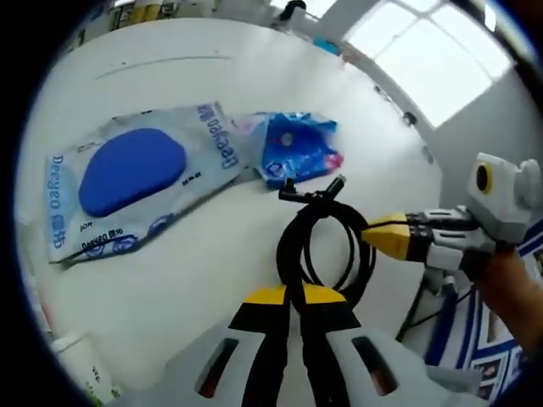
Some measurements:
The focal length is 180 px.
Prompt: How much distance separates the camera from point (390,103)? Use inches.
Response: approx. 38.3in

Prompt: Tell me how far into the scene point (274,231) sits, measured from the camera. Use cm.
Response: approx. 16.0cm

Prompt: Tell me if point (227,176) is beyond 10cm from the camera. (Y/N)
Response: Y

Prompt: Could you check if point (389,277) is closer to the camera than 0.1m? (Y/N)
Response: N

